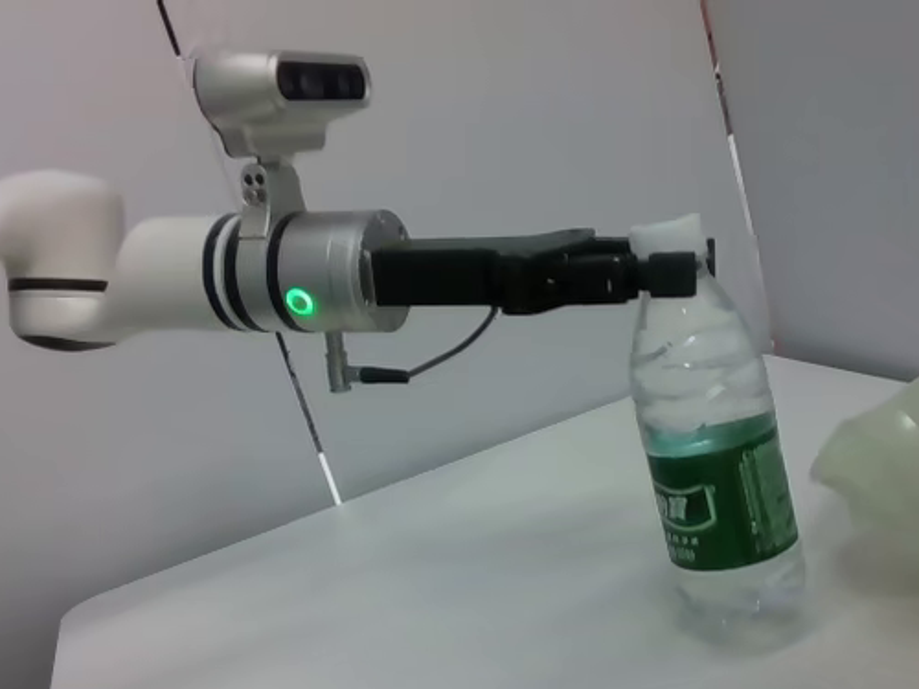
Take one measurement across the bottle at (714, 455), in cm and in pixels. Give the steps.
Physical size ≈ 19.2 cm
Edges: (663, 223), (756, 639)
Size in pixels = √((756 − 663)² + (639 − 223)²) = 426 px
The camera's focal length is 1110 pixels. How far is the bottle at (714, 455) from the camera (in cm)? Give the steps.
Distance = focal length × physical size / size in pixels = 1110 × 19.2 / 426 = 50.0 cm
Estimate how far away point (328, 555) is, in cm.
77.9
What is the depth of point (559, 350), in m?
0.935
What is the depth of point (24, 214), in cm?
52.8
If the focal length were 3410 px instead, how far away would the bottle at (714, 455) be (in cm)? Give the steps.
Distance = focal length × physical size / size in pixels = 3410 × 19.2 / 426 = 153.7 cm
